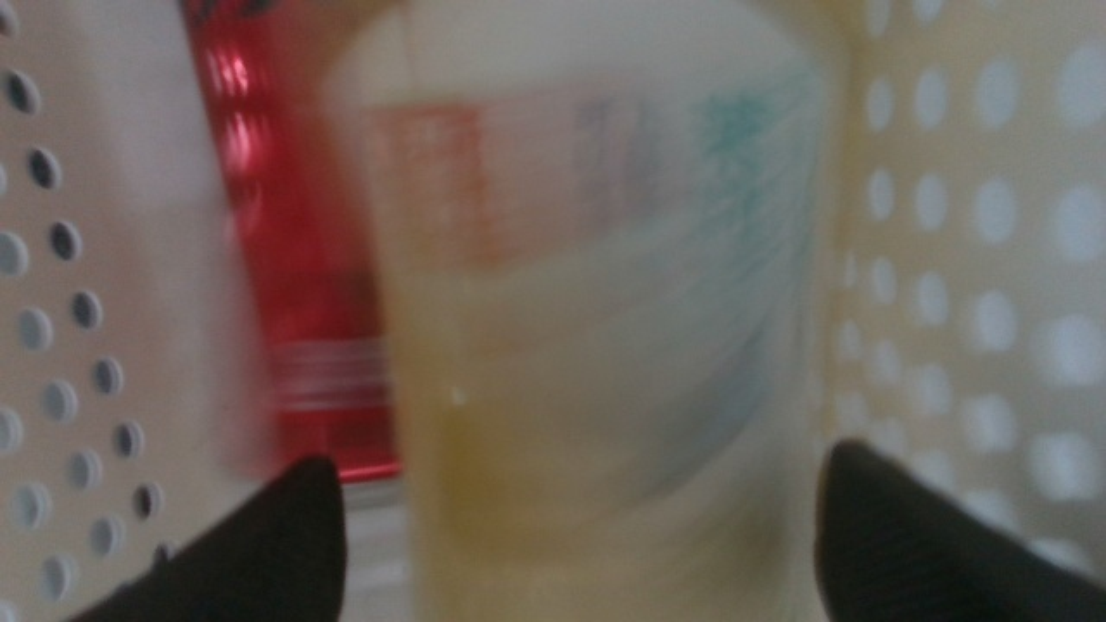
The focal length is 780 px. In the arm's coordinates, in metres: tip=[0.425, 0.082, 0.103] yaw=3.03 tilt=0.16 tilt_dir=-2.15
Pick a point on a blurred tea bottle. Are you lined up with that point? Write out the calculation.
Blurred tea bottle: pixel (597, 329)
Going straight down, the gripper lands at: (545, 364)
Gap right in the picture: about 0.013 m
Gap up in the picture: about 0.009 m
Picture right, in the arm's axes = (cos(yaw), sin(yaw)) = (cos(3.03), sin(3.03)) = (-0.994, 0.111)
Picture up, in the arm's axes = (-sin(yaw), cos(yaw)) = (-0.111, -0.994)
Move = gap right * picture right + gap up * picture up = 0.013 * (-0.994, 0.111) + 0.009 * (-0.111, -0.994) = (-0.014, -0.008) m
New position = tip + move = (0.425, 0.082) + (-0.014, -0.008) = (0.411, 0.074) m
Length of the move = sqrt((-0.014)^2 + (-0.008)^2) = 0.016 m
Lined up (within 0.02 m)? 0.016 < 0.02, so yes
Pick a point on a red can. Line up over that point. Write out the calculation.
Red can: pixel (286, 258)
Going straight down, the gripper lands at: (545, 364)
Gap right in the picture: about -0.063 m
Gap up in the picture: about 0.029 m
Picture right, in the arm's axes = (cos(yaw), sin(yaw)) = (cos(3.03), sin(3.03)) = (-0.994, 0.111)
Picture up, in the arm's axes = (-sin(yaw), cos(yaw)) = (-0.111, -0.994)
Move = gap right * picture right + gap up * picture up = -0.063 * (-0.994, 0.111) + 0.029 * (-0.111, -0.994) = (0.059, -0.036) m
New position = tip + move = (0.425, 0.082) + (0.059, -0.036) = (0.484, 0.046) m
Length of the move = sqrt(0.059^2 + (-0.036)^2) = 0.069 m
Lined up before the move (within 0.02 m)? 0.069 >= 0.02, so no
